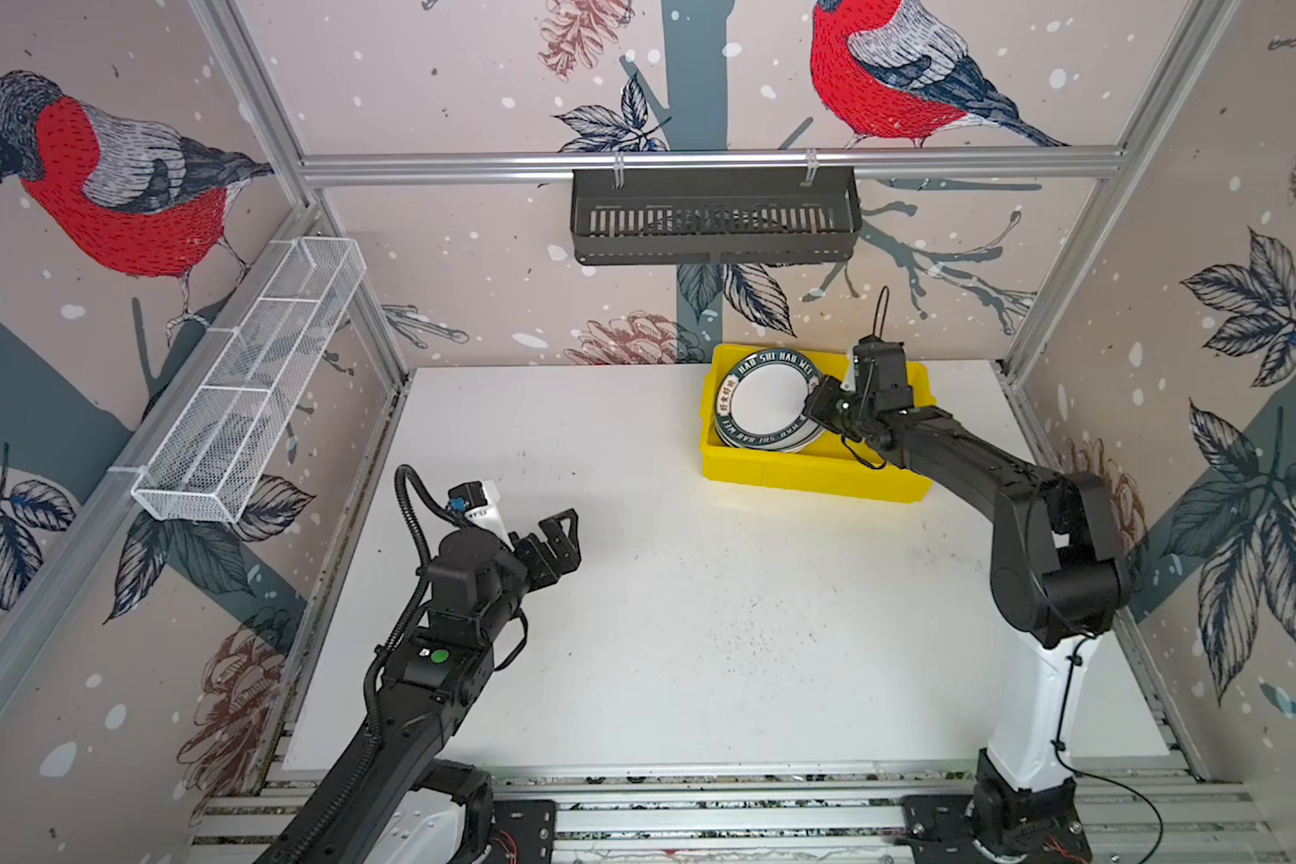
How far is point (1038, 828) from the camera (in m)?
0.68
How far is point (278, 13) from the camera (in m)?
0.83
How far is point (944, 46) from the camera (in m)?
0.88
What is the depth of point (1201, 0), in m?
0.81
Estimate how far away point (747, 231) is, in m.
1.09
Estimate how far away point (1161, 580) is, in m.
0.91
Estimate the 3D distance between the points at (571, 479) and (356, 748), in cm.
60.7
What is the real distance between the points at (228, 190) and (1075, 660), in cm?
110.6
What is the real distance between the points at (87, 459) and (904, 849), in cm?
96.1
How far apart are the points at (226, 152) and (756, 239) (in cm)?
76.6
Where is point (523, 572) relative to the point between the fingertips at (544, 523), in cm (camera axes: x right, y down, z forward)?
-0.2, 3.7, -11.2
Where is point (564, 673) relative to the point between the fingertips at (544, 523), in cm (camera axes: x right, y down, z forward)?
1.7, 21.1, 5.0
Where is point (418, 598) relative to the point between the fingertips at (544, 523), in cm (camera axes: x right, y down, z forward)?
-7.8, 3.9, -21.2
